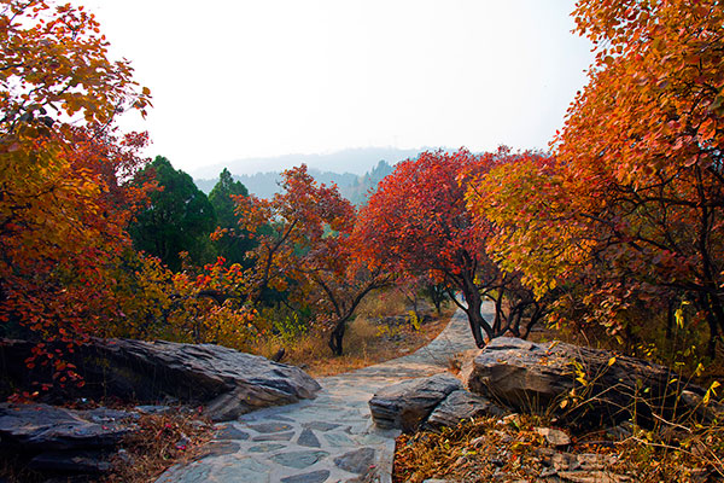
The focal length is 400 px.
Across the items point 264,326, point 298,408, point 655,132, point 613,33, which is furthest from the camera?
point 264,326

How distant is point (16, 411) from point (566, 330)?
7.61 meters

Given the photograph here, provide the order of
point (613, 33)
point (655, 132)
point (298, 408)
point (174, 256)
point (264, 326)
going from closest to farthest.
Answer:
point (655, 132) < point (613, 33) < point (298, 408) < point (264, 326) < point (174, 256)

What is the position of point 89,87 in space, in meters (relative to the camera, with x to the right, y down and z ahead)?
(-2.20, -1.24, 3.25)

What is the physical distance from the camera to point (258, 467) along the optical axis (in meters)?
3.49

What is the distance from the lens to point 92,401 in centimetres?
456

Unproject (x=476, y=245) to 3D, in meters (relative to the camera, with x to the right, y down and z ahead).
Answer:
(2.37, 0.09, 8.34)

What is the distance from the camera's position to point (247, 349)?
845 centimetres

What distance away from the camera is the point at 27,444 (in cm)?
320

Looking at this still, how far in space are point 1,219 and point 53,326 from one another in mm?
1922

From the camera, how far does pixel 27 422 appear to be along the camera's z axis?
3.42 metres

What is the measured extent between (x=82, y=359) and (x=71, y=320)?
41.9 inches

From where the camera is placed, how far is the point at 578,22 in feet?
14.7

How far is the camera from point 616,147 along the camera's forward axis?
357cm

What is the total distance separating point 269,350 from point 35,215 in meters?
7.87

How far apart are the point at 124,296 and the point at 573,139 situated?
22.4 ft

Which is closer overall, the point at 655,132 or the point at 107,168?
the point at 655,132

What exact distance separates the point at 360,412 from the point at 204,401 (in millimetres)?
2028

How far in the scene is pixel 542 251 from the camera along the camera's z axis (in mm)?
4441

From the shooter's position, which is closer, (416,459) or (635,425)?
(635,425)

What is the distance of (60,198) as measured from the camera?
140 inches

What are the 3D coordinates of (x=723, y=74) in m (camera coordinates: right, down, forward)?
(2.29, -1.06, 2.54)

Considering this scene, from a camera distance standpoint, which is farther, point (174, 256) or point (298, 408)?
point (174, 256)
